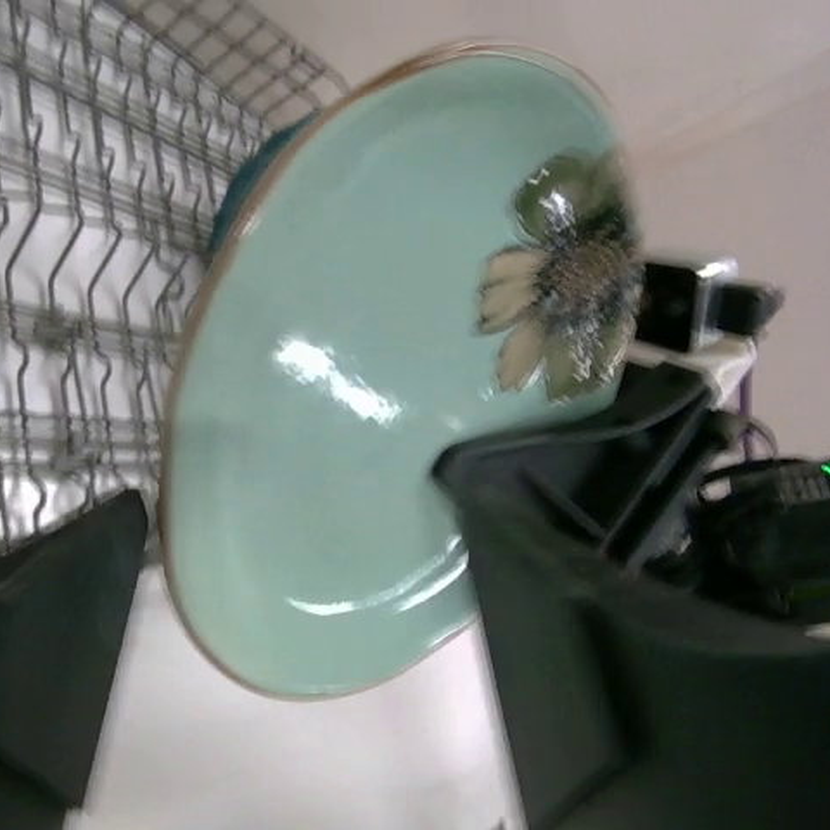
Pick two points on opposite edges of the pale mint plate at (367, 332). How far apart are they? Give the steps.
True span ≈ 18.6 cm
Edges: (206, 653), (572, 70)
Span in the image = sqrt((572 - 206)^2 + (653 - 70)^2) = 688 px
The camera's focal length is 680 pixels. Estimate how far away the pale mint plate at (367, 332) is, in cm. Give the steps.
Distance from the camera = focal length * true span / span in the image = 680 * 18.6 / 688 = 18.4 cm
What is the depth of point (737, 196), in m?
0.816
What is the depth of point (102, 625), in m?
0.122
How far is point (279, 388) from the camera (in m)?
0.178
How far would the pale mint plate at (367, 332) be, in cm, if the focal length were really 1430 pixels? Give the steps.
Distance from the camera = focal length * true span / span in the image = 1430 * 18.6 / 688 = 38.7 cm
